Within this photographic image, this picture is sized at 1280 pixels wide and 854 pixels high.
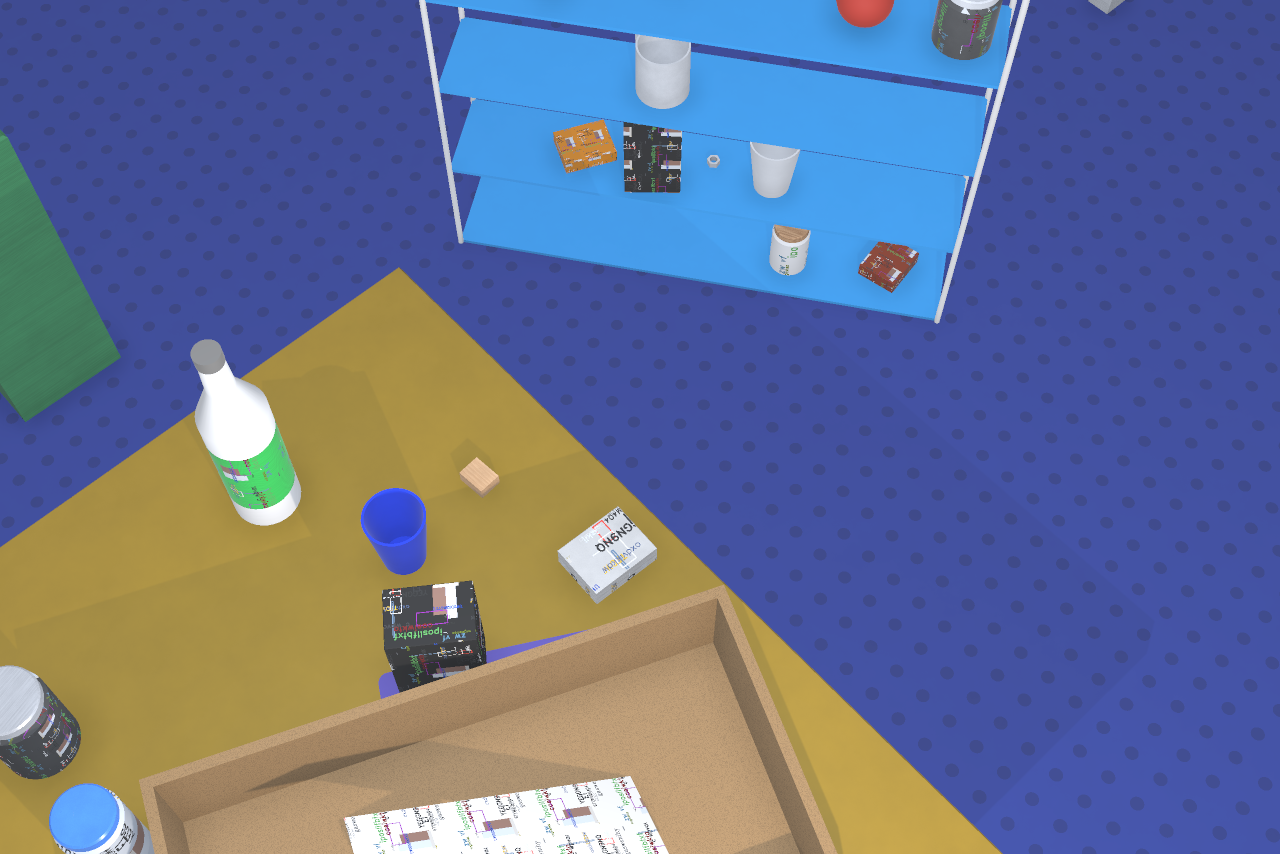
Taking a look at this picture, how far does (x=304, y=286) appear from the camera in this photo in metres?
2.903

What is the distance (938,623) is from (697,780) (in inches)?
38.73

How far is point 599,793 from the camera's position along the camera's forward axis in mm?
1661

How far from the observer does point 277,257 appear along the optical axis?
9.629ft

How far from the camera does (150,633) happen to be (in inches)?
69.80

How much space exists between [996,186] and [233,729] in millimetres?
1847

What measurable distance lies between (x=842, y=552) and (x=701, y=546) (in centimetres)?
22.7

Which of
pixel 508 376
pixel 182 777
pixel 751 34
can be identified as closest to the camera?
pixel 182 777

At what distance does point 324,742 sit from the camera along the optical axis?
1620 mm

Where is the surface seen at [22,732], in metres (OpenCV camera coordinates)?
(-0.600, 0.297, 1.593)

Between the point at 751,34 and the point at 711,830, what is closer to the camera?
the point at 711,830

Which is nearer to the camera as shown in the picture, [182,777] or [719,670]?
[182,777]

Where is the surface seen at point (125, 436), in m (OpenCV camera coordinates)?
(-0.863, 0.016, 2.752)

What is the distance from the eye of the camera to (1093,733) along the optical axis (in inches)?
98.01

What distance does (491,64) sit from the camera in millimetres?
2628

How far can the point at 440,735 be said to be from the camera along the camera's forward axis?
1712 millimetres

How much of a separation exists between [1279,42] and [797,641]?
1595 millimetres
